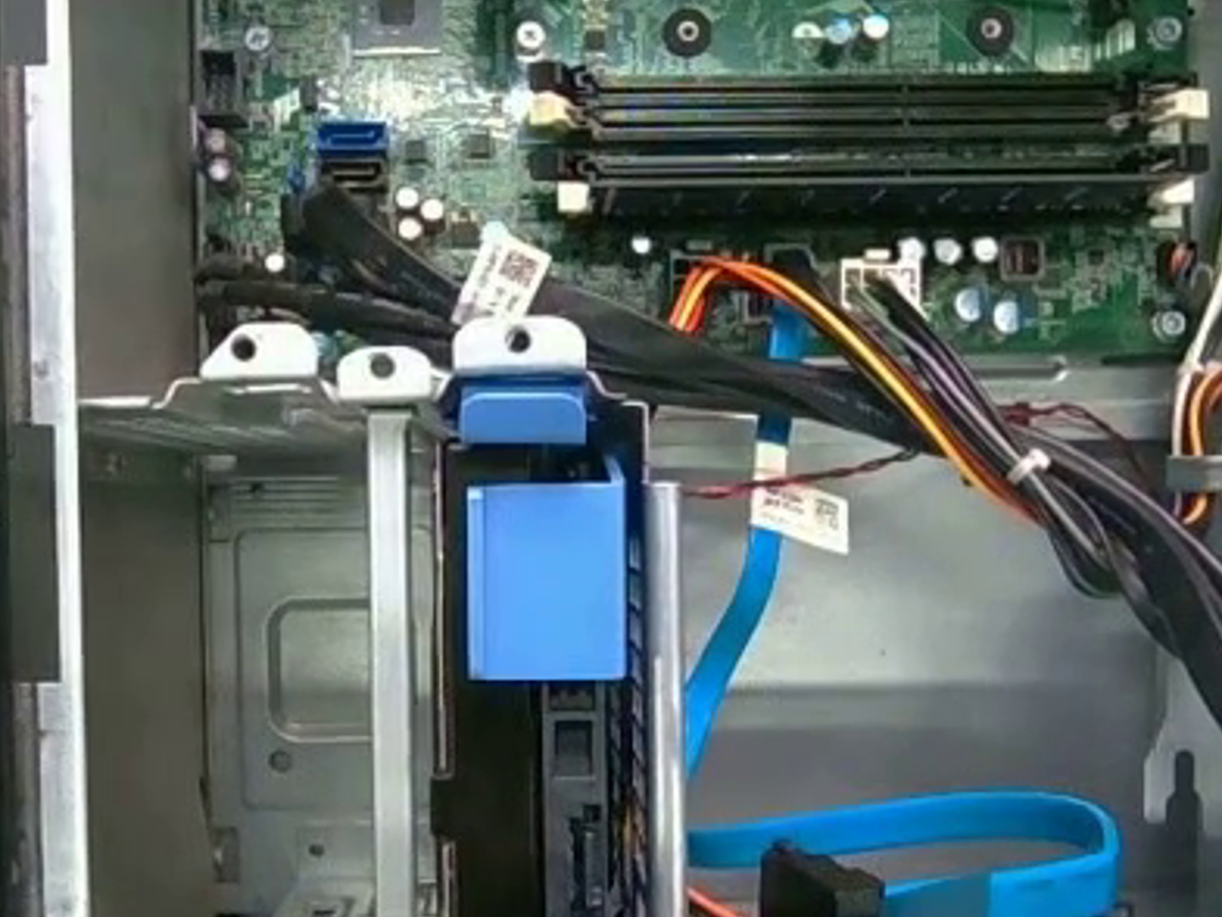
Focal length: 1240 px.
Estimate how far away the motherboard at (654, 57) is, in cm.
30.5
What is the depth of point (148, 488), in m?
0.26
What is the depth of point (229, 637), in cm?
31.7
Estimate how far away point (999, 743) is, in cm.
32.6
